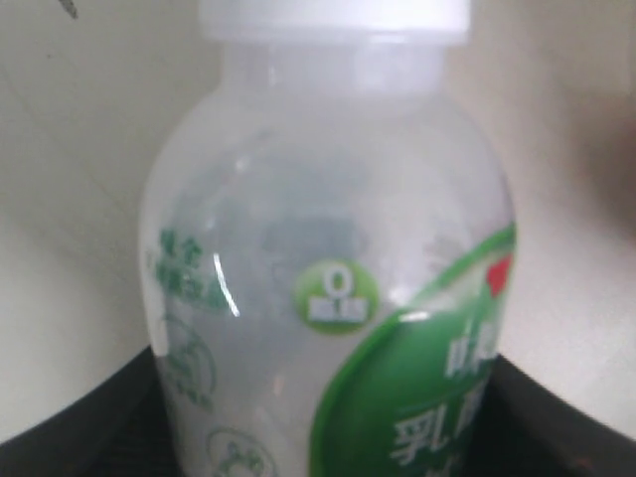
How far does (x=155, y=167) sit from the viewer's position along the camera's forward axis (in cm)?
11.7

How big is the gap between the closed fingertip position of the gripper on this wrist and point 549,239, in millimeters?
64

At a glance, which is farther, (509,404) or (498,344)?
(498,344)

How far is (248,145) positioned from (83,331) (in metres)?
0.071

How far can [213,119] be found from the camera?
0.114m

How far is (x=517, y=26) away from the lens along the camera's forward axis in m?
0.107

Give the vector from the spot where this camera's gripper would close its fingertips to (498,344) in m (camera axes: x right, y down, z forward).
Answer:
(0.048, 0.000, 0.014)

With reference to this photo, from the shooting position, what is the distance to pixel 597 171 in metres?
0.117

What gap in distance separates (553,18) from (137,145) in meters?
0.097

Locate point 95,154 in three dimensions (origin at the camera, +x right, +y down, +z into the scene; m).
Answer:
(-0.053, -0.015, 0.118)

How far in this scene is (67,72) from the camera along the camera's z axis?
0.111 m

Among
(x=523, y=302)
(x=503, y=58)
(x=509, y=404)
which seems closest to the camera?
(x=509, y=404)

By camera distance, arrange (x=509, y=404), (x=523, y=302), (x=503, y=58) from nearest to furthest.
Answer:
(x=509, y=404) → (x=503, y=58) → (x=523, y=302)

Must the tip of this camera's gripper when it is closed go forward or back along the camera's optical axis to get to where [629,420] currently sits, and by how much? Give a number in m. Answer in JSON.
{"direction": "forward", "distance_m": 0.022}

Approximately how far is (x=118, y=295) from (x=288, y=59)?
0.076 m

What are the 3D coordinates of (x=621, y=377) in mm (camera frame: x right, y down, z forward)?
(85, 44, 137)

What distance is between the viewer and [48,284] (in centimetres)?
13.0

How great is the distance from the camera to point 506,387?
0.086 m

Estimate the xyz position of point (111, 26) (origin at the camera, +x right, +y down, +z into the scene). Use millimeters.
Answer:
(-45, -42, 108)

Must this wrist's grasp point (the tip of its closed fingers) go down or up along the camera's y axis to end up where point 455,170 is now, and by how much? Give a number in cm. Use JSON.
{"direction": "up", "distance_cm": 4.5}

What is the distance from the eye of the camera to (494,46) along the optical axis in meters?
0.108

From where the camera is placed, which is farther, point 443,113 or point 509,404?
point 443,113

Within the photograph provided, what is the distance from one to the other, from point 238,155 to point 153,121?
0.072 feet

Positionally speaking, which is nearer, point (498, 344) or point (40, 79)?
point (40, 79)

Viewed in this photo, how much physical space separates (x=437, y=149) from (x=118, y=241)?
3.25 inches

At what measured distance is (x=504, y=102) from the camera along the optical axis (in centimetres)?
11.2

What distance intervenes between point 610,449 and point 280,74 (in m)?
0.092
